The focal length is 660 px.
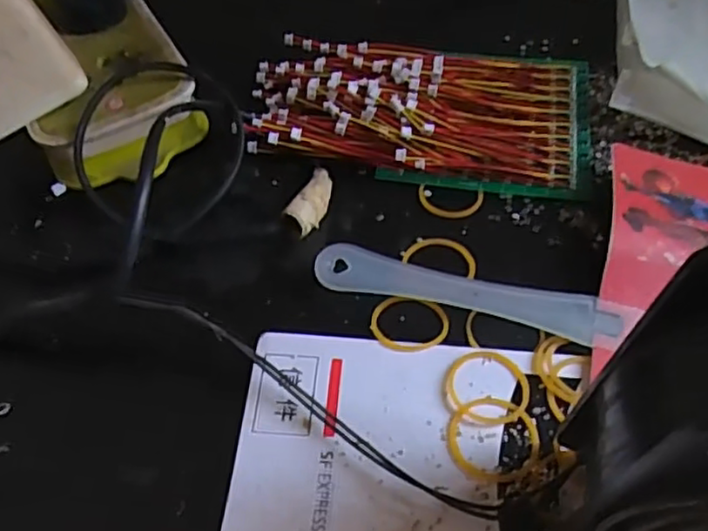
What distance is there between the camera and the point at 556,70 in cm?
34.3

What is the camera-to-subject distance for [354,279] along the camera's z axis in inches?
10.52

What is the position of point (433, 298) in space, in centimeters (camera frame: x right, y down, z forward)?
(3.2, 1.3, 26.4)

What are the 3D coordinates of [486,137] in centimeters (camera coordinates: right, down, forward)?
(6.3, -6.1, 31.4)

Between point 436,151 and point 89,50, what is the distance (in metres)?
0.172

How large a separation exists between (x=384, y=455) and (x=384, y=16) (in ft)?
0.939

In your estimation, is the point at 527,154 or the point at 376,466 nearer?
the point at 376,466

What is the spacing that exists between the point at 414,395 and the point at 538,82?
0.186 metres

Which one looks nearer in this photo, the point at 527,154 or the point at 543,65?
the point at 527,154

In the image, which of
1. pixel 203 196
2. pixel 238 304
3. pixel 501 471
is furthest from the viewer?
pixel 203 196

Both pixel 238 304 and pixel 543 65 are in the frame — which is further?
pixel 543 65

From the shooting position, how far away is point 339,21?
0.406 meters

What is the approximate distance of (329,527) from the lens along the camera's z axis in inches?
8.45

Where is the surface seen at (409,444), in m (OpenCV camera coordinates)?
(0.019, 0.062, 0.229)

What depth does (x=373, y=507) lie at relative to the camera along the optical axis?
21.8 centimetres

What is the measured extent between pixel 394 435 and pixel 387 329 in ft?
0.149

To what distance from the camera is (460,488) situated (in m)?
0.219

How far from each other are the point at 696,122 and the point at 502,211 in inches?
3.94

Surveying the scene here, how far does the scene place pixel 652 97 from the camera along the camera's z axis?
1.009ft

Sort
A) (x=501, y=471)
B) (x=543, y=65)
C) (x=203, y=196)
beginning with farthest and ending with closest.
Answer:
(x=543, y=65)
(x=203, y=196)
(x=501, y=471)

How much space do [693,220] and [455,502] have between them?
0.158 m

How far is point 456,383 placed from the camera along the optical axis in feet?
0.792

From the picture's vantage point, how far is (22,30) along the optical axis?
0.260 m
